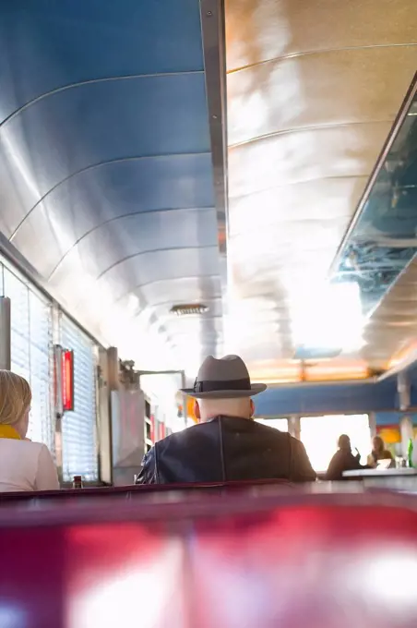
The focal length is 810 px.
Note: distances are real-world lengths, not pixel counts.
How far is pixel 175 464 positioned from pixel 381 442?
9.11 m

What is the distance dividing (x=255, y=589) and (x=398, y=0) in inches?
113

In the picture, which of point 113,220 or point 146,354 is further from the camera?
point 146,354

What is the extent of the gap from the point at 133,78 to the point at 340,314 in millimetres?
6020

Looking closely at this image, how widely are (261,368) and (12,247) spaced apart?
31.3 ft

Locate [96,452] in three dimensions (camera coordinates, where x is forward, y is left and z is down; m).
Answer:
(7.28, 1.00, 1.24)

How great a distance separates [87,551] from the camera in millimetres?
780

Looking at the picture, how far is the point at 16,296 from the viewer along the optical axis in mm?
4680

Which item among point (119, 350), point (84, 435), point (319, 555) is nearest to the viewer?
point (319, 555)

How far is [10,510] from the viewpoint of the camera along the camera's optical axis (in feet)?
2.68

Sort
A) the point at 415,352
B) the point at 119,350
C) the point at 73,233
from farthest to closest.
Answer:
the point at 415,352, the point at 119,350, the point at 73,233

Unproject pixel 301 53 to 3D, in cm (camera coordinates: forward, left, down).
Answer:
(355, -40, -113)

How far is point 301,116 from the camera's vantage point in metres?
4.22

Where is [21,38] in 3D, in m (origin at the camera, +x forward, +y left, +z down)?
(3.05, 0.70, -1.03)

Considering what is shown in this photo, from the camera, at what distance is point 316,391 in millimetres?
14477

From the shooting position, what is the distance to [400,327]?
10.4 m

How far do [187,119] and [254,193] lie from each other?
1.34 meters

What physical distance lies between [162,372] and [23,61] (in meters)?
5.48

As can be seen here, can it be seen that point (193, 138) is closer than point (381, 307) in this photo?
Yes

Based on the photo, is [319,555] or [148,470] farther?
[148,470]

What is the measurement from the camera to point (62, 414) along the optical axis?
5500 mm

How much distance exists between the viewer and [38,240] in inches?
185

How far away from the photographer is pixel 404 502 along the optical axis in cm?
79
